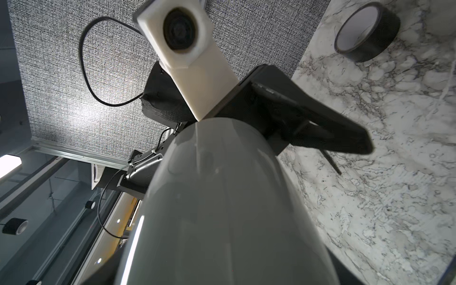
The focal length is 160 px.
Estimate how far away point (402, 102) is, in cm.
26.9
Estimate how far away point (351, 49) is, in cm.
33.0
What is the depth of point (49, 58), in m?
0.561
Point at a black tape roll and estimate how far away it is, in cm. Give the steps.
Location: (360, 46)
Opposite edges: (347, 19), (385, 48)
Apparent span = √((385 - 347)² + (48 - 19)²) = 48 px
Real span ≈ 10.2 cm
Distance from the camera = focal length × real span / apparent span = 160 × 10.2 / 48 = 34.0 cm
